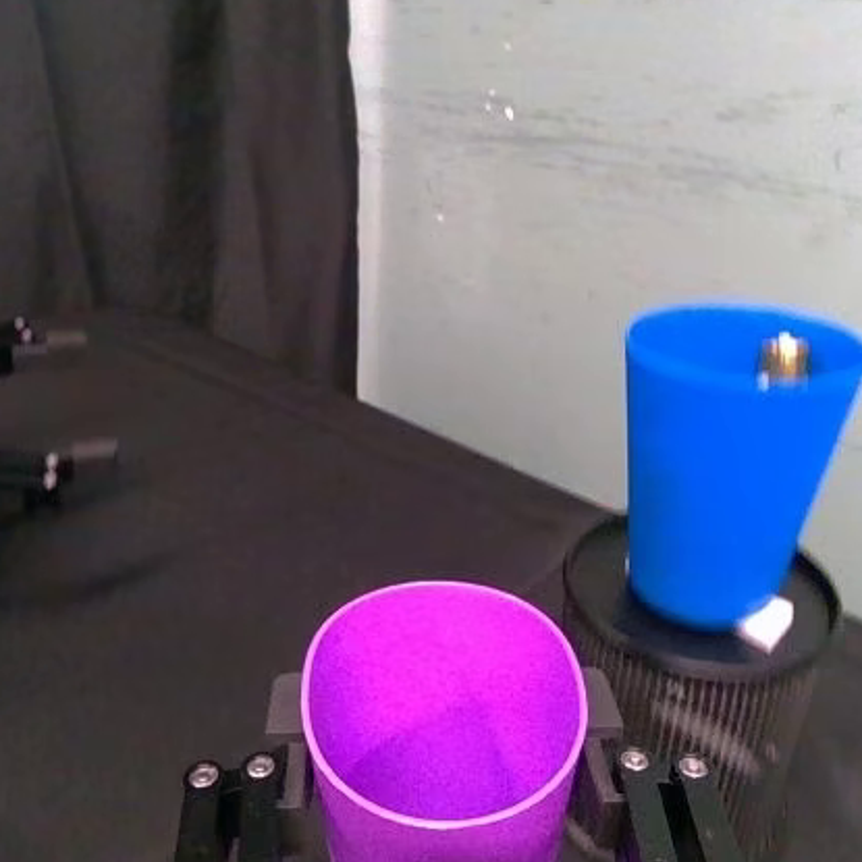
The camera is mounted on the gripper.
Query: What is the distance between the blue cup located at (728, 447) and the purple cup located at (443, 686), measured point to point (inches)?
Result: 3.8 inches
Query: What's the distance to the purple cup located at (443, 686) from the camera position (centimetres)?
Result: 17.0 centimetres
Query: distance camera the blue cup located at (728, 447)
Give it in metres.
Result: 0.206 metres
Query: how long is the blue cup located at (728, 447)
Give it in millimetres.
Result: 91 millimetres
